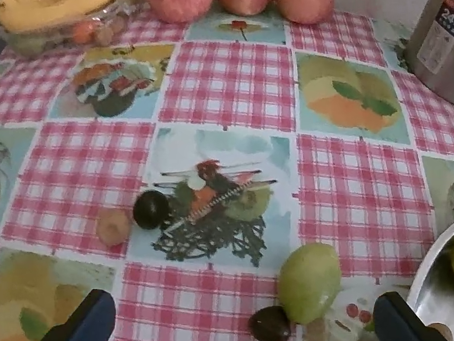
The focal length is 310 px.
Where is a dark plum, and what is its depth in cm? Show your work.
Position in the image: (270, 325)
Endpoints: (252, 335), (288, 318)
Size in pixels = sqrt((288 - 252)**2 + (335 - 318)**2) = 40 px
True size ~ 2.4 cm
Distance = focal length * true size / size in pixels = 310 * 2.4 / 40 = 18.6 cm
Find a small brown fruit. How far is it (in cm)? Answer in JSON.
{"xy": [112, 227], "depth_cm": 20.3}
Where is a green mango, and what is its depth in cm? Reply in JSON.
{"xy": [310, 282], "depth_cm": 17.8}
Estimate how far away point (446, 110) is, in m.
0.30
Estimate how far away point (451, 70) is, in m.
0.28
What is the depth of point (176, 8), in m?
0.32
